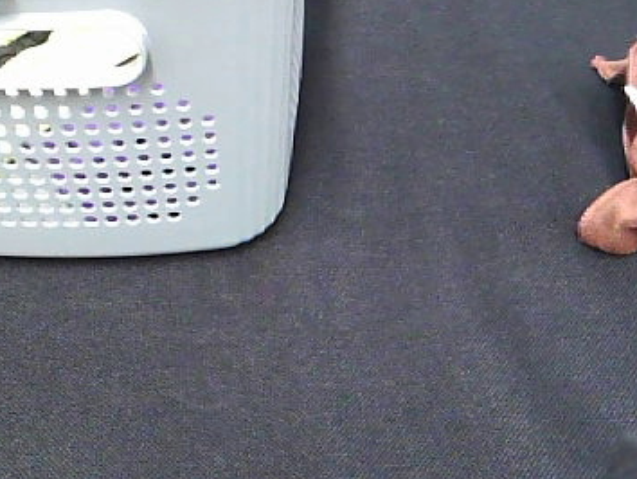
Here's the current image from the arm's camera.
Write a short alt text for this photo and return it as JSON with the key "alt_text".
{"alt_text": "Part of a container with small holes in its side on a dark fabric surface, with a partly visible object at the right edge."}
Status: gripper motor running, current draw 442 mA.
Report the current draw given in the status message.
The current draw is 442 mA.
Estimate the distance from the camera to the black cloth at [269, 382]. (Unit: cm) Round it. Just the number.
40
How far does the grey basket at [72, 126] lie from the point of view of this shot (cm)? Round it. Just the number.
37
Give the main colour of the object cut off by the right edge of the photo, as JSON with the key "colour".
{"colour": "reddish-pink"}
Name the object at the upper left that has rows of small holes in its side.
a plastic basket
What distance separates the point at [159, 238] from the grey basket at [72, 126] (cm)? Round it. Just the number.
8
